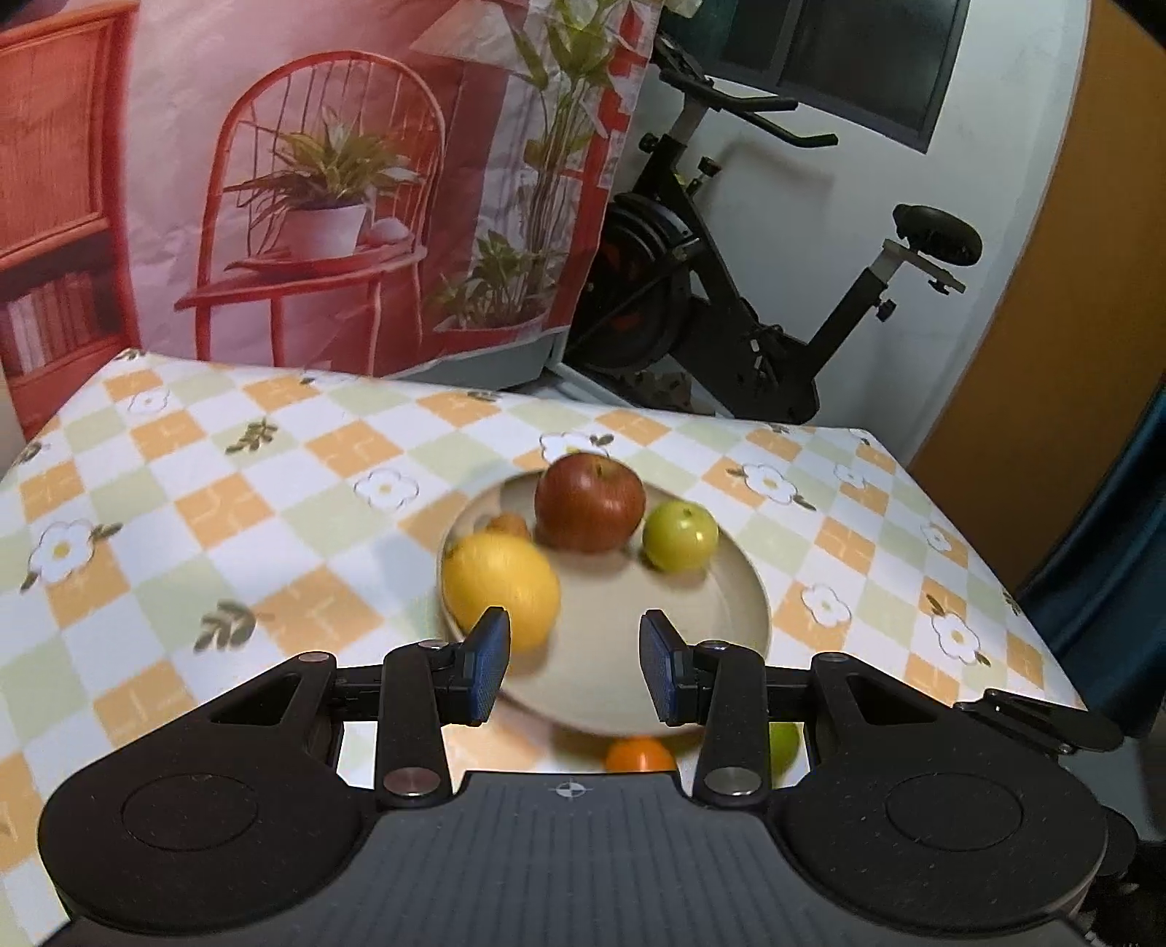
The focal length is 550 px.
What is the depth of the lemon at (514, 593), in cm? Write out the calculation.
True size ≈ 5.9 cm
Opposite edges: (442, 567), (558, 609)
Apparent size = √((558 - 442)² + (609 - 567)²) = 123 px
Depth = focal length × true size / apparent size = 550 × 5.9 / 123 = 26.4 cm
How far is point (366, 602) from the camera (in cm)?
28.1
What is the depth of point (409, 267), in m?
0.88
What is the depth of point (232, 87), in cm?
43.7
